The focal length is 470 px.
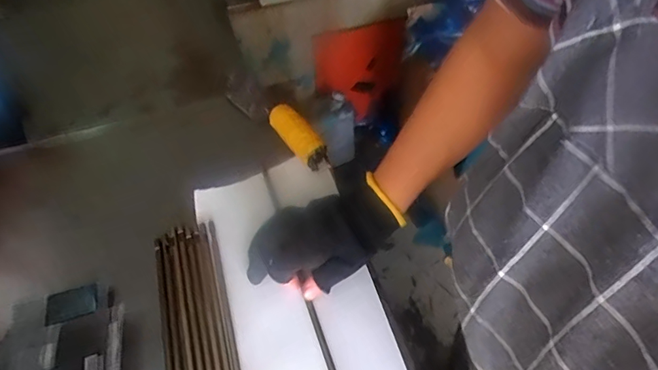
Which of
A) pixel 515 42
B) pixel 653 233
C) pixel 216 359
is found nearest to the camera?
pixel 653 233

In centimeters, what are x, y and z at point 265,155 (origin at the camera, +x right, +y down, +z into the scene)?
(-10.9, -5.0, 79.2)

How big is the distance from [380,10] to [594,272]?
1.233 metres

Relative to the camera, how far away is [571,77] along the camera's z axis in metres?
0.197

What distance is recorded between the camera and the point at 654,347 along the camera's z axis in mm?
163

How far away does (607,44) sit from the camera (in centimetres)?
18.2

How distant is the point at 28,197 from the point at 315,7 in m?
0.819

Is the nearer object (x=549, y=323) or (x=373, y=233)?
(x=549, y=323)

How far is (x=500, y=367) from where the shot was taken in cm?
23.8

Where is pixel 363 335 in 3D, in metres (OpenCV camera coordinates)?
(0.034, 0.146, 0.449)

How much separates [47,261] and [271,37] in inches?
30.07

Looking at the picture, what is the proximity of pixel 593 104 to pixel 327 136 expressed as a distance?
1216mm

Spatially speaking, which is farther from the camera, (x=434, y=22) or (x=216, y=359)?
(x=434, y=22)

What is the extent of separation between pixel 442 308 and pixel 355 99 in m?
0.714

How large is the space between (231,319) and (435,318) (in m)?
0.901

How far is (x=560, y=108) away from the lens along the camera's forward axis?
0.203 meters

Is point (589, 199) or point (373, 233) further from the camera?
point (373, 233)

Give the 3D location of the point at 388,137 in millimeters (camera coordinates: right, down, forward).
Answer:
(203, -162, 1595)

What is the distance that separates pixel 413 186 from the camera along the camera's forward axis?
462 mm

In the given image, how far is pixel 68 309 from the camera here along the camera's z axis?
19.04 inches

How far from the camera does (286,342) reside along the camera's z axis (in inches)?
18.32

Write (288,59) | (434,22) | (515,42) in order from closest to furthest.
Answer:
(515,42) < (434,22) < (288,59)

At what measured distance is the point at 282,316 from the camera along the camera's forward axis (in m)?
0.488
